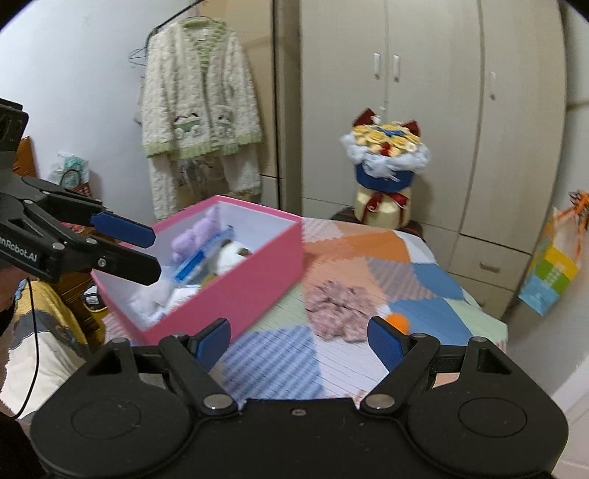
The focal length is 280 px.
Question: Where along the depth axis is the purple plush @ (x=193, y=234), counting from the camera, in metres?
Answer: approx. 0.452 metres

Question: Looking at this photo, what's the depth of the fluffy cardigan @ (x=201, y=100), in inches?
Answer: approx. 37.2 inches

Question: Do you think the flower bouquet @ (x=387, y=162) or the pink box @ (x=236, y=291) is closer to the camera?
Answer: the pink box

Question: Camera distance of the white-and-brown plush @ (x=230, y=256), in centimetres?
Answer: approx. 41.6 centimetres

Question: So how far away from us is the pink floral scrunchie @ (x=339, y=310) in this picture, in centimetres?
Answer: approx. 36.9 centimetres

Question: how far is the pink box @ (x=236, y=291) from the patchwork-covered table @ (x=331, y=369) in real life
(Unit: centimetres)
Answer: approx. 15.3 centimetres

